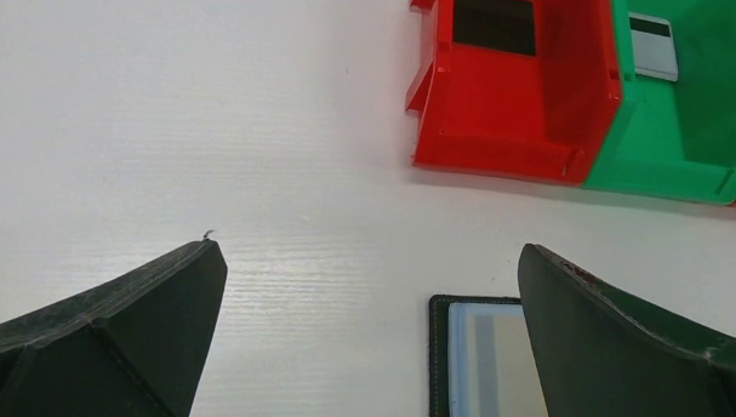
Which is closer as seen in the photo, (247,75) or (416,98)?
(416,98)

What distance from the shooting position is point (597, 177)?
1.143 feet

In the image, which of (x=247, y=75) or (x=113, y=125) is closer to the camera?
(x=113, y=125)

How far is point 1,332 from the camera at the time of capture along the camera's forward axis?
84 mm

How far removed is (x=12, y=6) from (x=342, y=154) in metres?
0.235

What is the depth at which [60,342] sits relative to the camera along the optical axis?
0.079 m

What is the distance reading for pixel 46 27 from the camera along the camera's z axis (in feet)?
1.130

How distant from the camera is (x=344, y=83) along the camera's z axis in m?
0.374

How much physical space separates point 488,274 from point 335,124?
14.6cm

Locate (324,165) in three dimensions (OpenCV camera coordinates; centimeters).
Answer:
(-2.9, -2.9, 35.3)

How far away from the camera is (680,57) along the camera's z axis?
42.3 cm

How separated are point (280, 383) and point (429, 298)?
105mm

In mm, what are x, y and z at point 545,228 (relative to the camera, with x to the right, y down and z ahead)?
(126, 14, 370)

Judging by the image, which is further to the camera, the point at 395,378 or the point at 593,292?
the point at 395,378

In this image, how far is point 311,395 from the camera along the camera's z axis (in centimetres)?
31.2

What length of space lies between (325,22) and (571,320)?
33.1 centimetres

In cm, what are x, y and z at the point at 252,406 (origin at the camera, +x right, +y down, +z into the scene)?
(-6.5, 11.3, 30.4)

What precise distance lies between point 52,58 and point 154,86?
0.213ft

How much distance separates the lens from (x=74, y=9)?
0.352 m

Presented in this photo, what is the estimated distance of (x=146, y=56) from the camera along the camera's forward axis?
35.1cm

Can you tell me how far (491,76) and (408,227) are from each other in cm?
13.8

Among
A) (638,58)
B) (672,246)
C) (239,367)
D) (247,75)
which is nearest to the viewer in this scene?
(239,367)

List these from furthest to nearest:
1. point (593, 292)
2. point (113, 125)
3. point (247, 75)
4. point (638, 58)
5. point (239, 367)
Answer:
point (638, 58) → point (247, 75) → point (113, 125) → point (239, 367) → point (593, 292)
